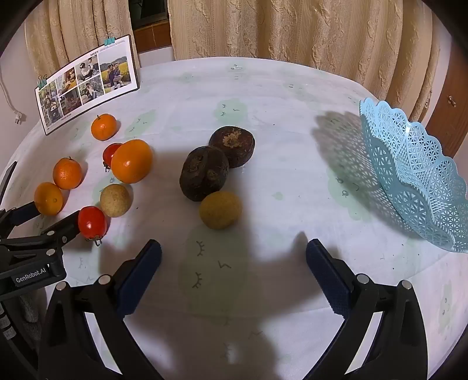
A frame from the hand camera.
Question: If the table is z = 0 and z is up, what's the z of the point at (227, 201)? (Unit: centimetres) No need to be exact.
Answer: 2

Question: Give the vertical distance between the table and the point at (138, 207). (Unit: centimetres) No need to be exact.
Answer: 0

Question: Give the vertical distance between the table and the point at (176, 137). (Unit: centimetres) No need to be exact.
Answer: 0

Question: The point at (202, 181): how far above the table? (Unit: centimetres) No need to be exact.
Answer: 2

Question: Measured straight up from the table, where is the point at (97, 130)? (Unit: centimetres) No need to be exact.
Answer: 2

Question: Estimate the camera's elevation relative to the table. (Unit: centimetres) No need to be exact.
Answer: 11

